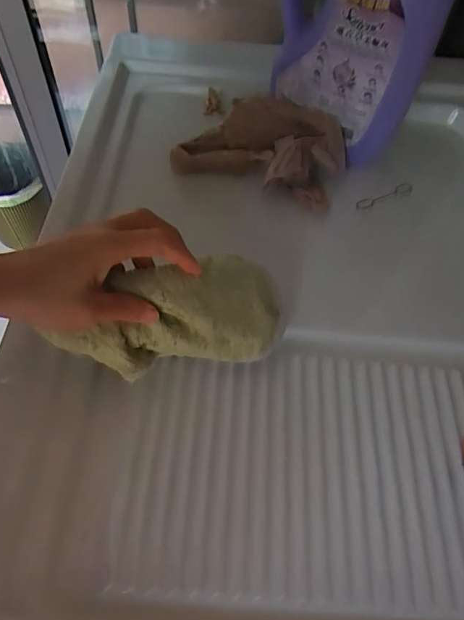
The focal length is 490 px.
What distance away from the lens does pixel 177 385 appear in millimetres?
434

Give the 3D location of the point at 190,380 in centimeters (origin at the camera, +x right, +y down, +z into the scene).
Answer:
(-3.8, 6.3, 43.5)

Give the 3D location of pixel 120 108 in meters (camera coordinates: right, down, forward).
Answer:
(-0.172, -0.311, 0.749)

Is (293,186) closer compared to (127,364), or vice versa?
(127,364)

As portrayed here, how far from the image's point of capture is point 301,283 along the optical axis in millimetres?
690

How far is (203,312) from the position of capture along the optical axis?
371 mm

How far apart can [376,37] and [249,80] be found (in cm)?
24.0

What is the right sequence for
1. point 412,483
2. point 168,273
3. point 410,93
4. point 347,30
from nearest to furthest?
point 168,273 → point 412,483 → point 347,30 → point 410,93

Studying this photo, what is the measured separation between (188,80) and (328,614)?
62.5cm

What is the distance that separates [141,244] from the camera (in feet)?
1.10

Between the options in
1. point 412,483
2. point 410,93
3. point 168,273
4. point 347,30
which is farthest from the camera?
point 410,93

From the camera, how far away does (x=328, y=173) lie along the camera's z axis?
0.56 metres

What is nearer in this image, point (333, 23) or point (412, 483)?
point (412, 483)

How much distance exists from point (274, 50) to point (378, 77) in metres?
0.21

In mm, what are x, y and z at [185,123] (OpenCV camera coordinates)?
(-64, -257, 668)

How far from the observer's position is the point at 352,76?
0.50m

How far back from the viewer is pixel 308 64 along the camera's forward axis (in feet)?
1.73

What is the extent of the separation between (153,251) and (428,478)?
303 mm

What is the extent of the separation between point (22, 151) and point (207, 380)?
134.2 cm

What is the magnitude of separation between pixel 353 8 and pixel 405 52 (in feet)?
0.21

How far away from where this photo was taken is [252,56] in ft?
2.11

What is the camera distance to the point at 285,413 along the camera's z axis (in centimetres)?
45.0
